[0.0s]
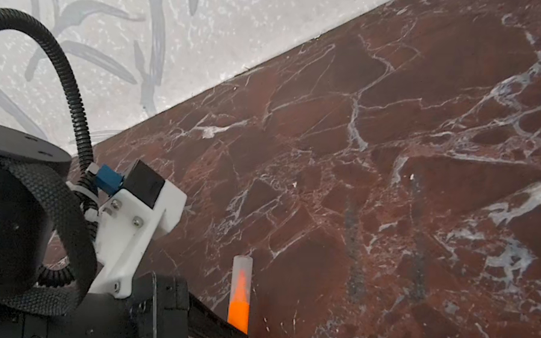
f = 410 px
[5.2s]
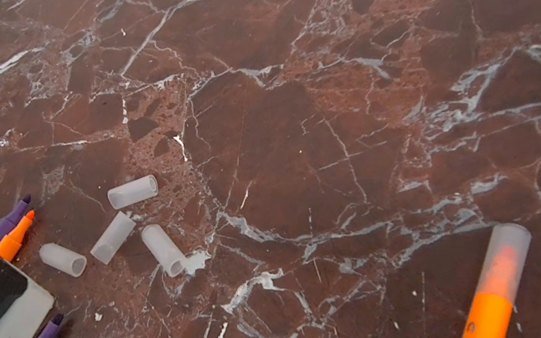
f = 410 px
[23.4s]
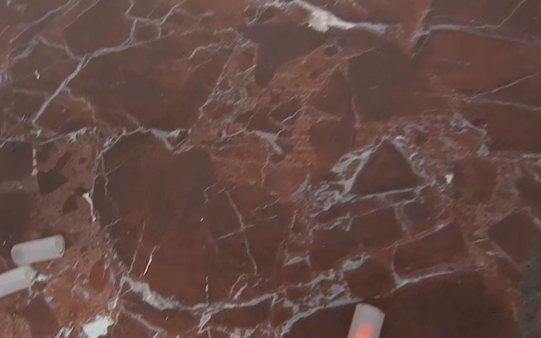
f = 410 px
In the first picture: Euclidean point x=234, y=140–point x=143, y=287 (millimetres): 290
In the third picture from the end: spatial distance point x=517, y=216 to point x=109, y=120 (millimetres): 572
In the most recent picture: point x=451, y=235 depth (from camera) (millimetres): 268
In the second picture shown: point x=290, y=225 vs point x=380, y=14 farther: point x=380, y=14
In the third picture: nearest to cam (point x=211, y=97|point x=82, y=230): point x=82, y=230
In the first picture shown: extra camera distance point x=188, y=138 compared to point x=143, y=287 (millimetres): 316
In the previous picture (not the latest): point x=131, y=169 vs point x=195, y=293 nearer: point x=195, y=293
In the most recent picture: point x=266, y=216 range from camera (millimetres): 287
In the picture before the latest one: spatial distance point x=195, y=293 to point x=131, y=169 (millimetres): 117
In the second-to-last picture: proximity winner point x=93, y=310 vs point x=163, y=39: point x=93, y=310
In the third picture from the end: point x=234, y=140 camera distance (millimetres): 488
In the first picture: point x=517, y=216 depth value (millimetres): 303
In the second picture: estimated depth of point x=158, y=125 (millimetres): 333
